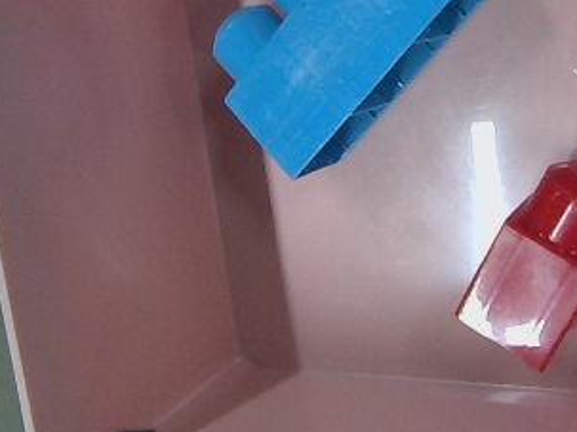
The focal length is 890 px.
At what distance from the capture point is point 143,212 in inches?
12.68

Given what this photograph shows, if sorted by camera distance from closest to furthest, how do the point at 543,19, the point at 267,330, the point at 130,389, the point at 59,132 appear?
the point at 543,19 → the point at 59,132 → the point at 130,389 → the point at 267,330

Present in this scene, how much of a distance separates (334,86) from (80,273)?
0.10 m

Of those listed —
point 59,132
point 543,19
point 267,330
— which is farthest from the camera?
point 267,330

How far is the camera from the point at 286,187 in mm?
336

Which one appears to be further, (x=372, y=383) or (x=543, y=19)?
(x=372, y=383)

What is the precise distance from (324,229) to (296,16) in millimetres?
90

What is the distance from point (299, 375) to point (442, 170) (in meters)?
0.10

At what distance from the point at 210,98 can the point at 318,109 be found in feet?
0.25

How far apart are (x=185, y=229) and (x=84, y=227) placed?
0.05 meters

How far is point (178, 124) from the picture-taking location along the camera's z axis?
1.106 ft

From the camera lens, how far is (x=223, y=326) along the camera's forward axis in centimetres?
35.5

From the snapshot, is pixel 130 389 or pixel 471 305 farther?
pixel 130 389

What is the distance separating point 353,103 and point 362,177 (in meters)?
0.05

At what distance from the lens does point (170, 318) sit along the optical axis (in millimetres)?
331

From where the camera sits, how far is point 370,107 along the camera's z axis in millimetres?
284

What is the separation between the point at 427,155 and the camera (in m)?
0.30

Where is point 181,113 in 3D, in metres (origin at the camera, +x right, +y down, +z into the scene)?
(-0.041, -0.039, 0.339)

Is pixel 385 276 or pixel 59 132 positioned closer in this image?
pixel 59 132

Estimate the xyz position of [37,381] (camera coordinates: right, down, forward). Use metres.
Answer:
(-0.078, 0.051, 0.284)

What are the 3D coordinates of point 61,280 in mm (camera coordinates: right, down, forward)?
(-73, 21, 292)

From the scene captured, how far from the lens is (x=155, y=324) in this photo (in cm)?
32.5

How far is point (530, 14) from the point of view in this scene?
0.27 meters
